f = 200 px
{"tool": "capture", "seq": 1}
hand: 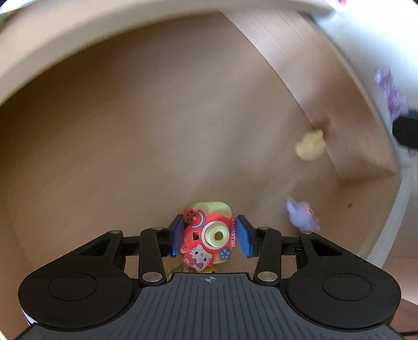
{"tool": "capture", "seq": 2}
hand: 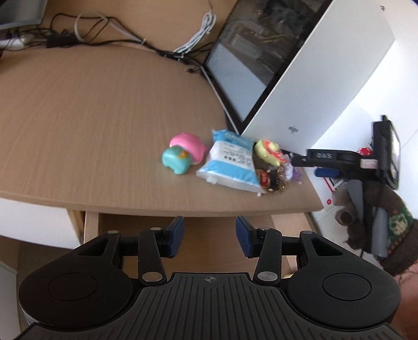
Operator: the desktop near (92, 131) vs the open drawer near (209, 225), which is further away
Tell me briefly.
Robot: My answer is the open drawer.
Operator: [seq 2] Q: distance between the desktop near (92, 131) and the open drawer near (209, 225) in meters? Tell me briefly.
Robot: That's roughly 0.26 metres.
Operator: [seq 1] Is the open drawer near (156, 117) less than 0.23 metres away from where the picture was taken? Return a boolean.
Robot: True
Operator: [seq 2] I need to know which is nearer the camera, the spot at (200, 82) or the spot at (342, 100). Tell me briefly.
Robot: It's the spot at (342, 100).
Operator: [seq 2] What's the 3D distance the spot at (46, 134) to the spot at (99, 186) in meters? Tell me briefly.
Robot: Around 0.12 metres.
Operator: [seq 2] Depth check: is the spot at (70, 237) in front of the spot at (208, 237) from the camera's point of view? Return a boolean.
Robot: True
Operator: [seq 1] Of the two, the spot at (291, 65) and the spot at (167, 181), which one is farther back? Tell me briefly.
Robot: The more distant is the spot at (291, 65).
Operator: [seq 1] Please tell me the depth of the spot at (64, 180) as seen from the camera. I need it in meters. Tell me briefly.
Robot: Somewhere near 0.14 metres.
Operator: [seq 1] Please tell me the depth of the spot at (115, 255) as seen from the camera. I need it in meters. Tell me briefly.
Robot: The camera is 0.07 metres from the spot at (115, 255).
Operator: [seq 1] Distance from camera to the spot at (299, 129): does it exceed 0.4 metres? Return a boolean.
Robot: False
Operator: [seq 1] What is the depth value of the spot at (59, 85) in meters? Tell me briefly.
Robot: 0.15 metres from the camera.
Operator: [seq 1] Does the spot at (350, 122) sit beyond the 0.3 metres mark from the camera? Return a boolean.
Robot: False
